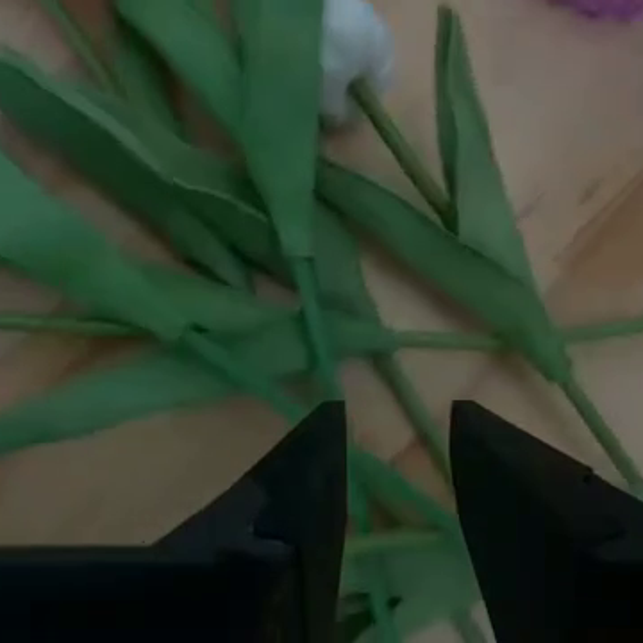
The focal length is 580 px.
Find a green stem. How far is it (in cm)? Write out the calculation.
Location: (363, 91)
Edge pixels: (354, 82), (455, 225)
Span in pixels = sqrt((455 - 354)^2 + (225 - 82)^2) = 175 px
True span ≈ 4.5 cm
Depth = focal length * true span / span in pixels = 580 * 4.5 / 175 = 14.9 cm
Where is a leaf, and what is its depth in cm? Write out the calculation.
Location: (484, 231)
Edge pixels: (443, 159), (491, 146)
Span in pixels = sqrt((491 - 443)^2 + (159 - 146)^2) = 50 px
True span ≈ 1.3 cm
Depth = focal length * true span / span in pixels = 580 * 1.3 / 50 = 15.1 cm
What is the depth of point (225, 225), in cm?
14.7
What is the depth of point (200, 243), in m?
0.149
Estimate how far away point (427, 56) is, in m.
0.172
